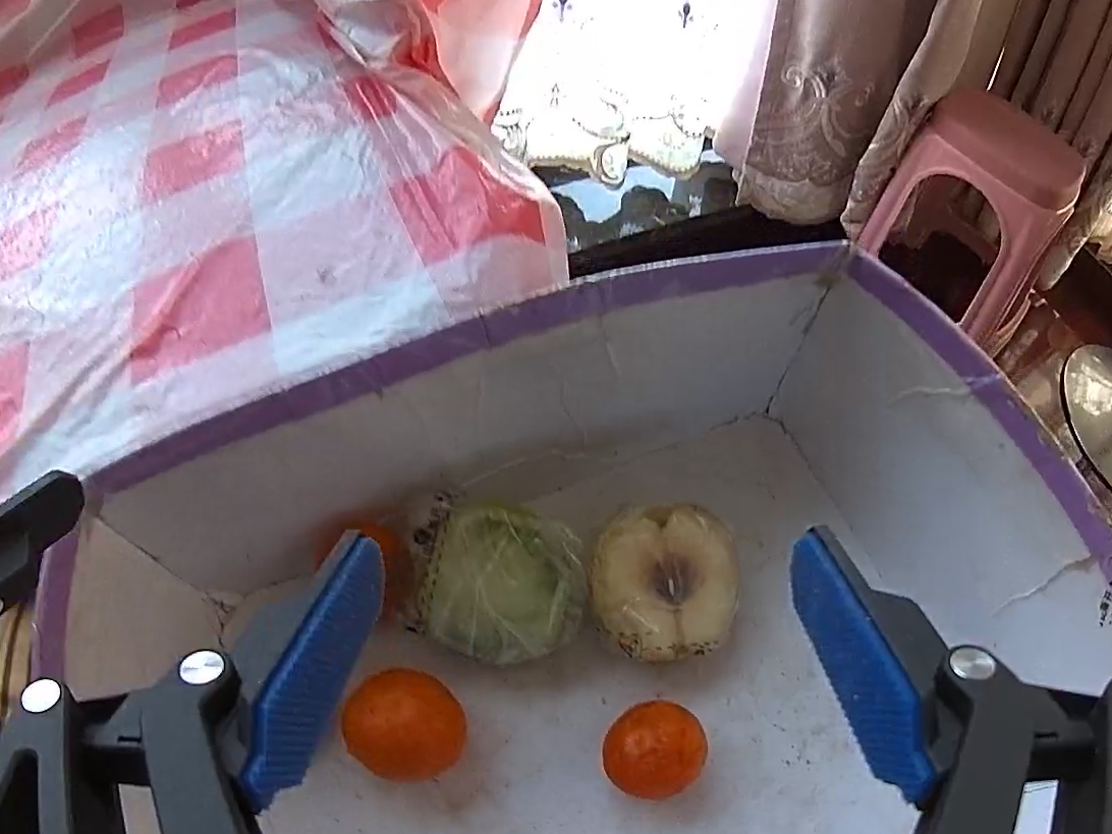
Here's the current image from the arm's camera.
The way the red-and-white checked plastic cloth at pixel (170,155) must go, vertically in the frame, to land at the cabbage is down.
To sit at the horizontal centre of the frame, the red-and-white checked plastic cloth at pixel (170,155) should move right.
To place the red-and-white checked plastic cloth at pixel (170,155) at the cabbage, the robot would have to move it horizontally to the right in the image.
